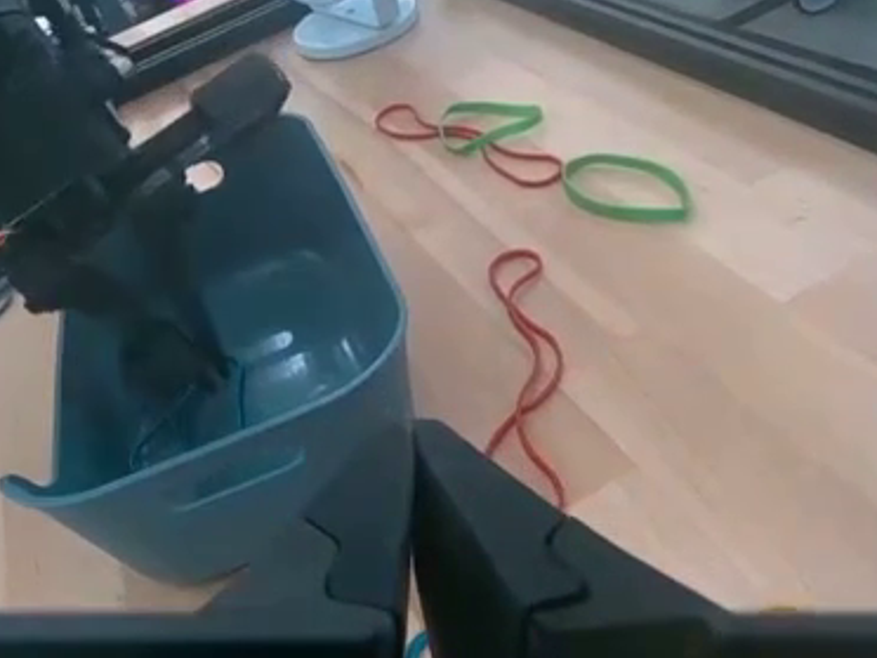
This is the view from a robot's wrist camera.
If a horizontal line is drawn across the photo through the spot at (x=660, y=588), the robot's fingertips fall above it.
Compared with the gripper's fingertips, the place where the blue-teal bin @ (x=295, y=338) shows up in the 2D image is higher.
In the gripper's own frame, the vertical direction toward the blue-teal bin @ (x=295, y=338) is down.
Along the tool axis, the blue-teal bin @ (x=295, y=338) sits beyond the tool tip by 9.7 in.
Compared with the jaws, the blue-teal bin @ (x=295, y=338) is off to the left.
